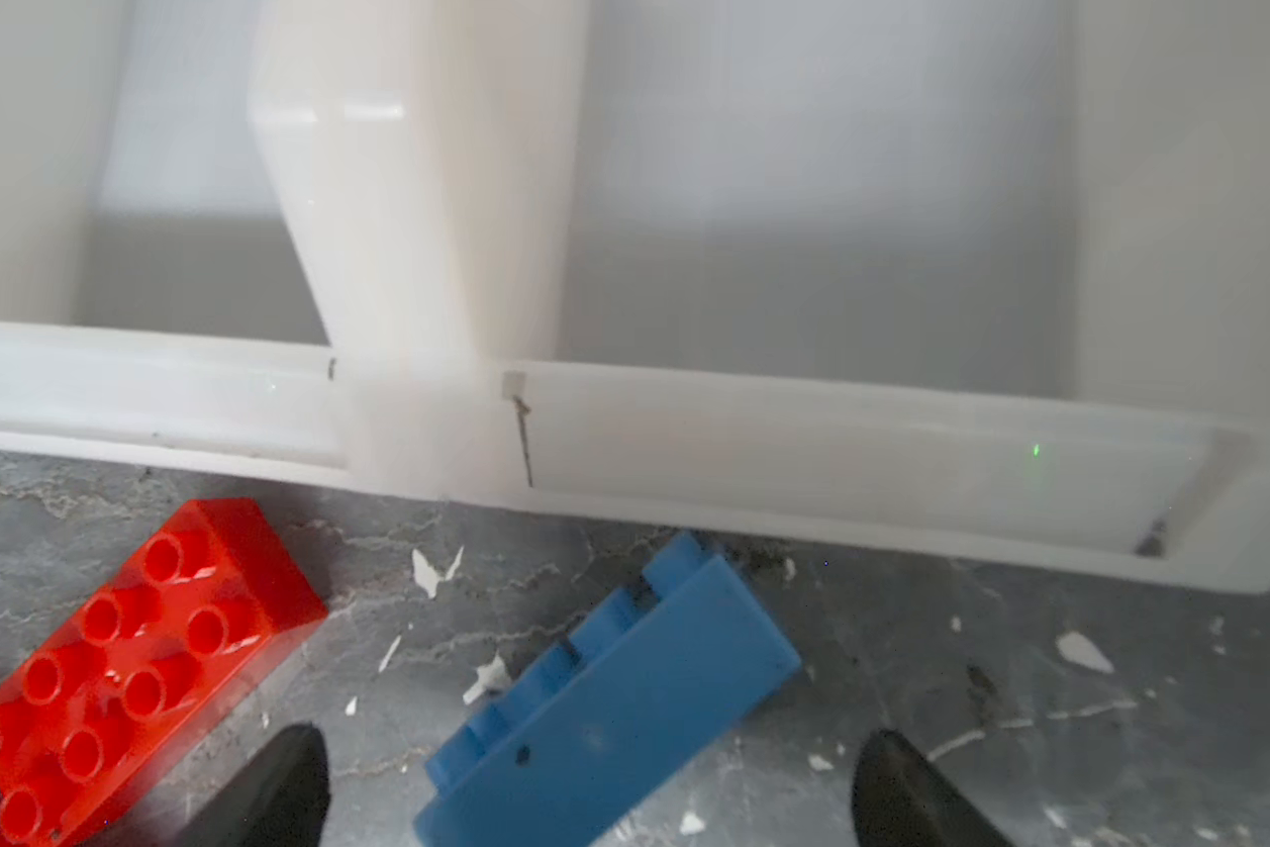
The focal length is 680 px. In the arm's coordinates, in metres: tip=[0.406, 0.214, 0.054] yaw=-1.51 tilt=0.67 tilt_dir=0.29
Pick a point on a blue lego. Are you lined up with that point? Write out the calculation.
Blue lego: pixel (672, 660)
Going straight down, the gripper lands at: (603, 728)
Gap right in the image ≈ 0.012 m
Gap up in the image ≈ 0.010 m
Image right, in the arm's axes = (cos(yaw), sin(yaw)) = (cos(-1.51), sin(-1.51)) = (0.061, -0.998)
Image up, in the arm's axes = (-sin(yaw), cos(yaw)) = (0.998, 0.061)
Move = gap right * image right + gap up * image up = 0.012 * (0.061, -0.998) + 0.010 * (0.998, 0.061) = (0.011, -0.011) m
New position = tip + move = (0.406, 0.214) + (0.011, -0.011) = (0.417, 0.203) m
Length of the move = sqrt(0.011^2 + (-0.011)^2) = 0.016 m
Lined up (within 0.02 m)? 0.016 < 0.02, so yes
